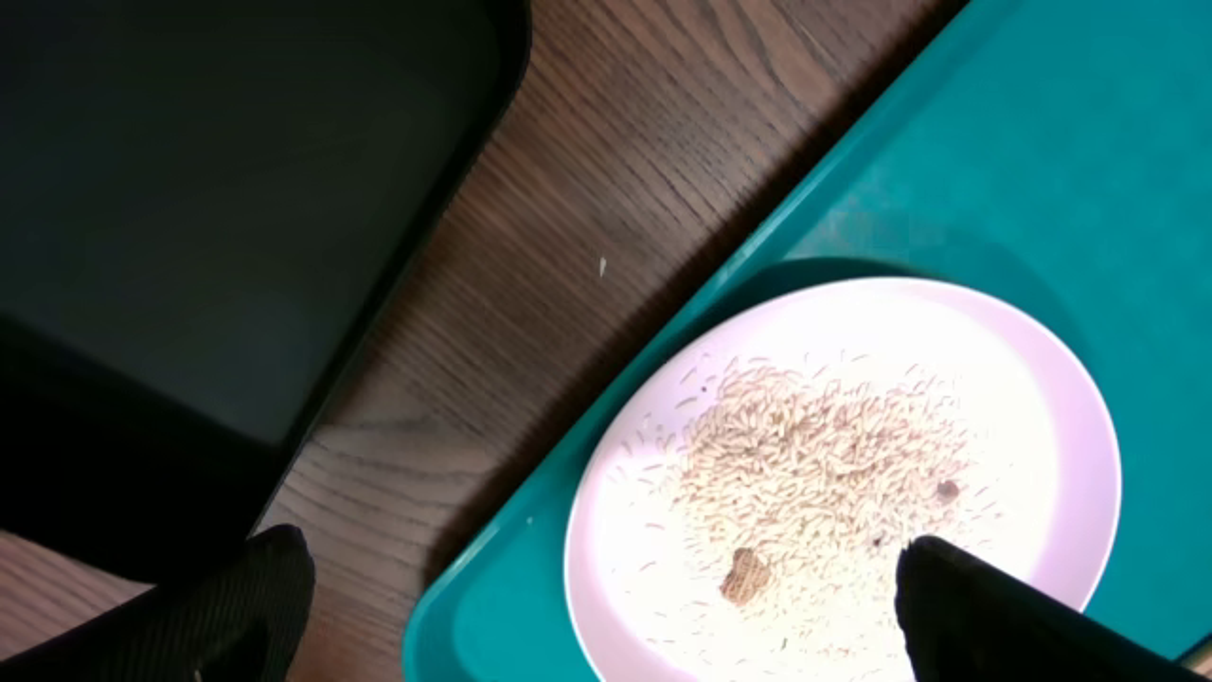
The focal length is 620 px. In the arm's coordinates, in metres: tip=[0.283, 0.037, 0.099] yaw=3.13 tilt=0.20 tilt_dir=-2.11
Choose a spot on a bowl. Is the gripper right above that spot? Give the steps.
Bowl: pixel (928, 323)
Spot straight below the gripper: (572, 353)
Error right in the image ≈ 0.113 m
Error up in the image ≈ 0.011 m
Image right, in the arm's axes = (cos(yaw), sin(yaw)) = (cos(3.13), sin(3.13)) = (-1.000, 0.012)
Image up, in the arm's axes = (-sin(yaw), cos(yaw)) = (-0.012, -1.000)
Move = error right × image right + error up × image up = 0.113 × (-1.000, 0.012) + 0.011 × (-0.012, -1.000) = (-0.113, -0.010) m
Goal = tip + move = (0.283, 0.037) + (-0.113, -0.010) = (0.170, 0.027) m
Length of the move = √((-0.113)² + (-0.010)²) = 0.113 m
Lined up (within 0.02 m)? 0.113 ≥ 0.02, so no
